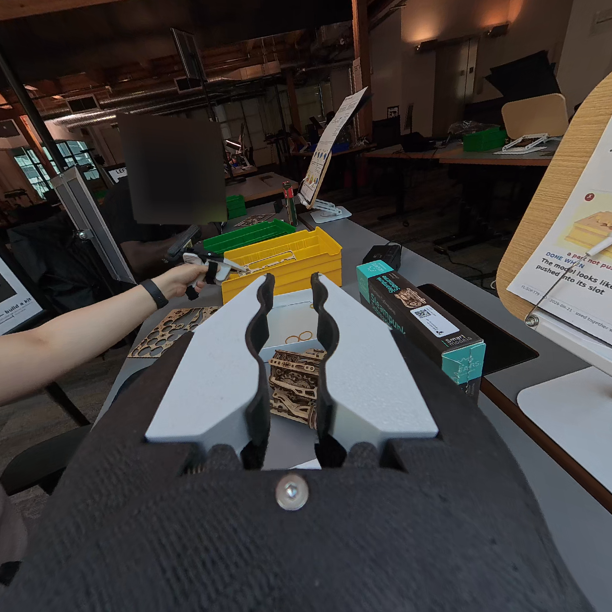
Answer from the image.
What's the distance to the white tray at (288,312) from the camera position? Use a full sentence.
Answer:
As far as I can tell, the white tray at (288,312) is 63.7 centimetres from the camera.
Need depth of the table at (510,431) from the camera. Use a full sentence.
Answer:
From the viewpoint of this photo, the table at (510,431) is 33.1 centimetres away.
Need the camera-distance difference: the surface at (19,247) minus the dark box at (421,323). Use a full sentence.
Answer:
Along the viewing axis, the surface at (19,247) lies beyond the dark box at (421,323) by 79.8 centimetres.
